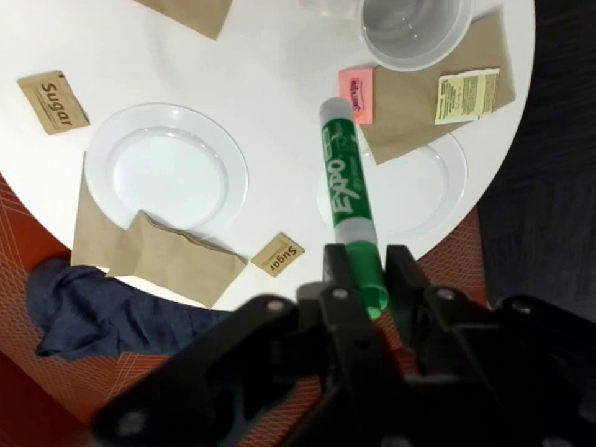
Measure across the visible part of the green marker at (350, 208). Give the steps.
Actual span: about 1.6 cm
Opposite edges: (331, 213), (369, 205)
Apparent span = sqrt((369 - 331)^2 + (213 - 205)^2) = 39 px
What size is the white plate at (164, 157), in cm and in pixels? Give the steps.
Actual span: about 18.4 cm
Opposite edges: (86, 158), (247, 179)
Apparent span = sqrt((247 - 86)^2 + (179 - 158)^2) = 162 px
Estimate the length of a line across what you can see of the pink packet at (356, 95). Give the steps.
Actual span: about 3.5 cm
Opposite edges: (339, 95), (372, 95)
Apparent span = 372 - 339 = 33 px
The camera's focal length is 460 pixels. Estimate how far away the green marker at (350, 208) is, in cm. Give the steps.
Depth = focal length * actual span / apparent span = 460 * 1.6 / 39 = 18.9 cm
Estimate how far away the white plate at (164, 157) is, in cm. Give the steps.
Depth = focal length * actual span / apparent span = 460 * 18.4 / 162 = 52.2 cm
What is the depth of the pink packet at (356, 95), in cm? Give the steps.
Depth = focal length * actual span / apparent span = 460 * 3.5 / 33 = 48.8 cm
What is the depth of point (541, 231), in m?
1.64
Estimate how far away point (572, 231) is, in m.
1.64
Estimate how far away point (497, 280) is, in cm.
178.5
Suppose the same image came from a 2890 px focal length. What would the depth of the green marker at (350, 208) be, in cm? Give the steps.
Depth = focal length * actual span / apparent span = 2890 * 1.6 / 39 = 118.6 cm
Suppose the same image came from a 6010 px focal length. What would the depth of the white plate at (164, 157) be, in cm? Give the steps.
Depth = focal length * actual span / apparent span = 6010 * 18.4 / 162 = 682.6 cm
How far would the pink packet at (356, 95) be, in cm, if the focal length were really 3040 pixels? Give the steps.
Depth = focal length * actual span / apparent span = 3040 * 3.5 / 33 = 322.4 cm
